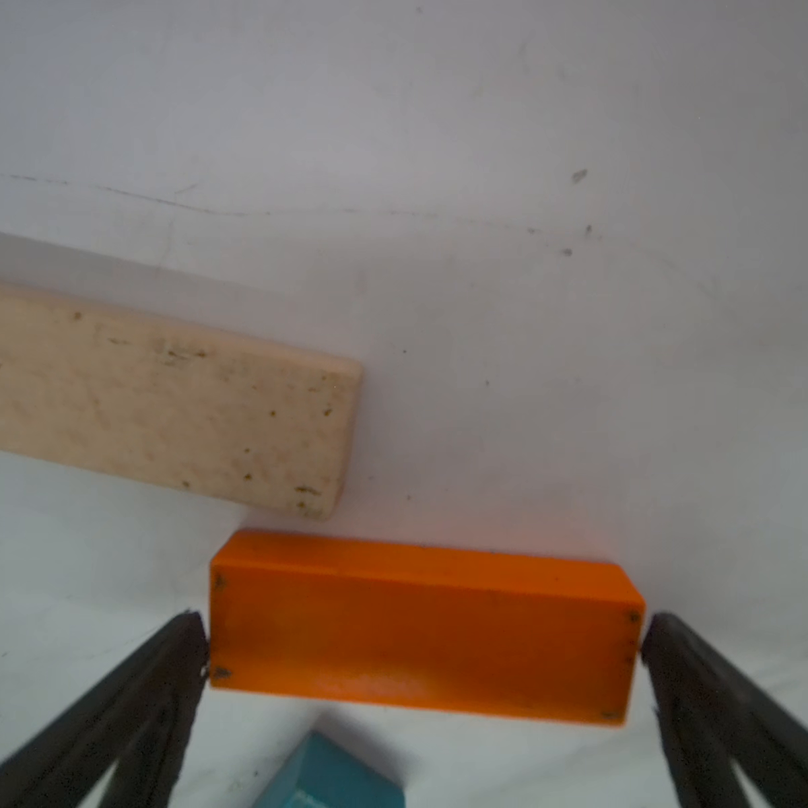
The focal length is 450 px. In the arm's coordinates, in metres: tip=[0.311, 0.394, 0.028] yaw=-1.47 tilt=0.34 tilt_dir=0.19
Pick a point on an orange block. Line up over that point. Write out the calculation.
Orange block: pixel (339, 618)
Going straight down, the gripper lands at: (423, 645)
Offset right in the image ≈ -0.017 m
Offset up in the image ≈ 0.007 m
Image right, in the arm's axes = (cos(yaw), sin(yaw)) = (cos(-1.47), sin(-1.47)) = (0.101, -0.995)
Image up, in the arm's axes = (-sin(yaw), cos(yaw)) = (0.995, 0.101)
Move = offset right × image right + offset up × image up = -0.017 × (0.101, -0.995) + 0.007 × (0.995, 0.101) = (0.005, 0.018) m
Target = tip + move = (0.311, 0.394) + (0.005, 0.018) = (0.316, 0.412) m
Distance to move = √(0.005² + 0.018²) = 0.019 m
Lined up already (within 0.02 m)? 0.019 < 0.02, so yes
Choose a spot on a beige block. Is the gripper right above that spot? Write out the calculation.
Beige block: pixel (29, 372)
Going straight down, the gripper lands at: (423, 645)
Offset right in the image ≈ -0.076 m
Offset up in the image ≈ 0.053 m
Image right, in the arm's axes = (cos(yaw), sin(yaw)) = (cos(-1.47), sin(-1.47)) = (0.101, -0.995)
Image up, in the arm's axes = (-sin(yaw), cos(yaw)) = (0.995, 0.101)
Move = offset right × image right + offset up × image up = -0.076 × (0.101, -0.995) + 0.053 × (0.995, 0.101) = (0.045, 0.081) m
Target = tip + move = (0.311, 0.394) + (0.045, 0.081) = (0.356, 0.475) m
Distance to move = √(0.045² + 0.081²) = 0.093 m
Lined up (within 0.02 m)? 0.093 ≥ 0.02, so no
